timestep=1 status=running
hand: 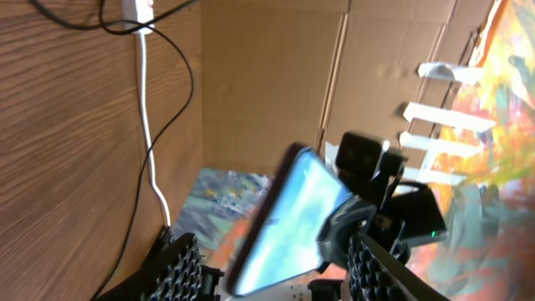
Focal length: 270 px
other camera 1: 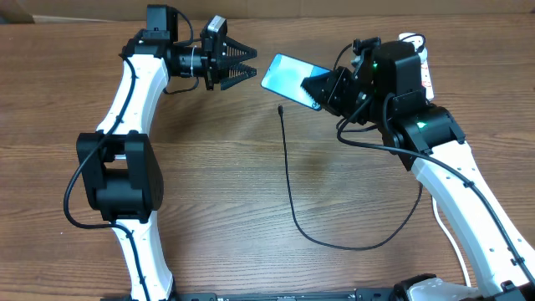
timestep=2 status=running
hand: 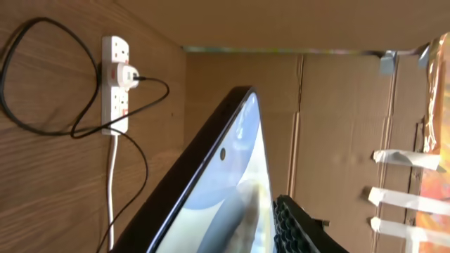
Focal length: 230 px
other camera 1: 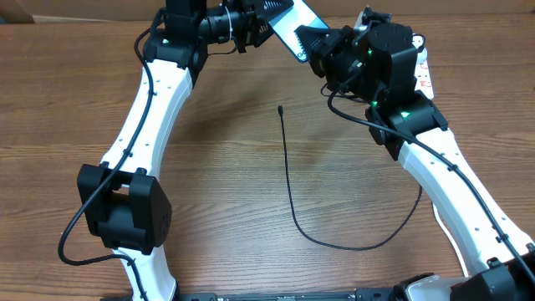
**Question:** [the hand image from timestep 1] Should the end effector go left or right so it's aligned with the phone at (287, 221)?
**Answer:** Right, judging by the image.

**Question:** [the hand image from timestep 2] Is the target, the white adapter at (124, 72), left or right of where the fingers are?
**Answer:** Left, I think.

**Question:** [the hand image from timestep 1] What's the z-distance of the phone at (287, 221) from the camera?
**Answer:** The depth is 5.6 inches.

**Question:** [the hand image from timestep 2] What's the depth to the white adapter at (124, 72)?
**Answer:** About 17.9 inches from the camera.

